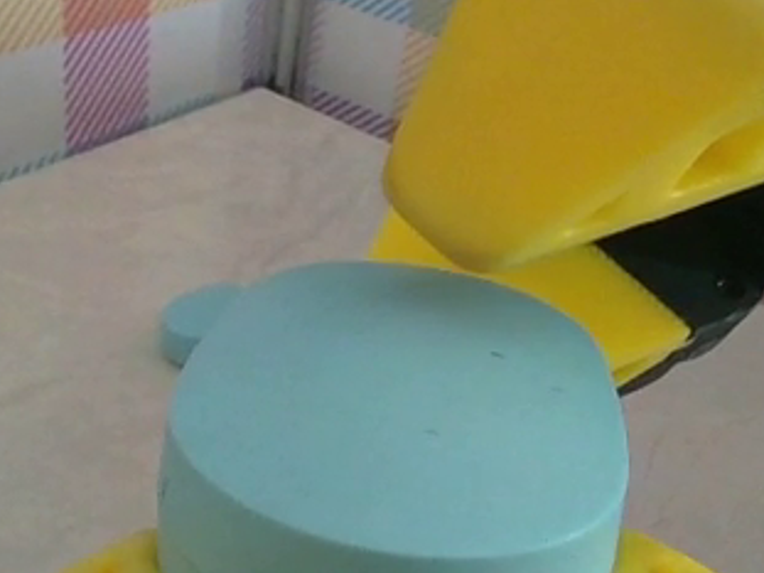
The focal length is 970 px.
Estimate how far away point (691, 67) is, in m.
0.083
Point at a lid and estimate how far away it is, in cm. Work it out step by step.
Pixel: (396, 478)
Endpoints: (168, 425), (625, 490)
Span in the image = √((625 - 168)² + (490 - 425)²) = 462 px
Physical span ≈ 3.6 cm
Distance = focal length · physical span / span in the image = 970 · 3.6 / 462 = 7.6 cm
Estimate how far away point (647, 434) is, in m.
0.542
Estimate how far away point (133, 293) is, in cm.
58.1
